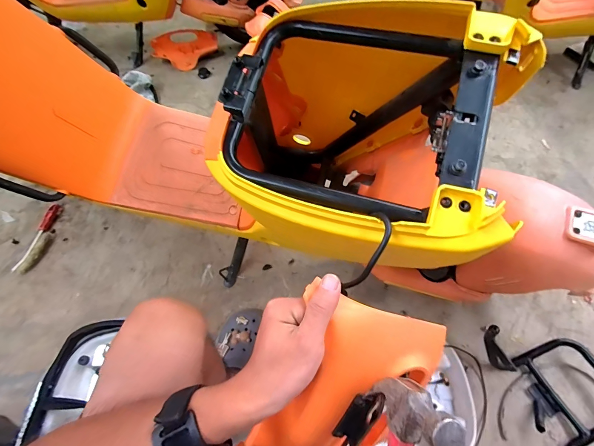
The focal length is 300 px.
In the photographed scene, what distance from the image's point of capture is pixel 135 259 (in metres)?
0.841

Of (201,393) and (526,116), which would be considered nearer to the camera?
(201,393)

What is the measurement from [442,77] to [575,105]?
1.162 m

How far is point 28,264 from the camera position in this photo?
0.814 m

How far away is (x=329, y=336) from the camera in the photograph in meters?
0.261

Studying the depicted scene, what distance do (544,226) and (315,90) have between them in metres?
0.455

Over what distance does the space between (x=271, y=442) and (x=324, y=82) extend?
0.589m

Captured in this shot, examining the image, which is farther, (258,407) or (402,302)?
(402,302)

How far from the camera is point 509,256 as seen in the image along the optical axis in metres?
0.471

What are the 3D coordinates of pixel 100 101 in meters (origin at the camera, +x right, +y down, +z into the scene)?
(-0.511, -0.317, 0.787)

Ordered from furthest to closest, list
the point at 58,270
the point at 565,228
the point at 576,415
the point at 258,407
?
1. the point at 58,270
2. the point at 576,415
3. the point at 565,228
4. the point at 258,407

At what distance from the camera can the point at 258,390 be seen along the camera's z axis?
9.48 inches

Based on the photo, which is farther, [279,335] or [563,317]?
[563,317]

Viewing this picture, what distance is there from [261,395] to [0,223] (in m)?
1.019

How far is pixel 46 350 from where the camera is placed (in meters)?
0.716

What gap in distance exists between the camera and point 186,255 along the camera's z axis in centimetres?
85.0

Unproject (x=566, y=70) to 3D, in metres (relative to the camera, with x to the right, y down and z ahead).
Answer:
(1.070, -0.608, 1.203)

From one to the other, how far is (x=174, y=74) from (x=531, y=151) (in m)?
1.414

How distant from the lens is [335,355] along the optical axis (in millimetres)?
267

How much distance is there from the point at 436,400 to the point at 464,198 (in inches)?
21.90

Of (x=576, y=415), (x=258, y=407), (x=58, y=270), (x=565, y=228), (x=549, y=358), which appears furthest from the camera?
(x=58, y=270)

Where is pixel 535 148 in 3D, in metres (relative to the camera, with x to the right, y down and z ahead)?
(0.805, -0.252, 1.021)

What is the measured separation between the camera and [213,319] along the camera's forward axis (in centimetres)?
76.0
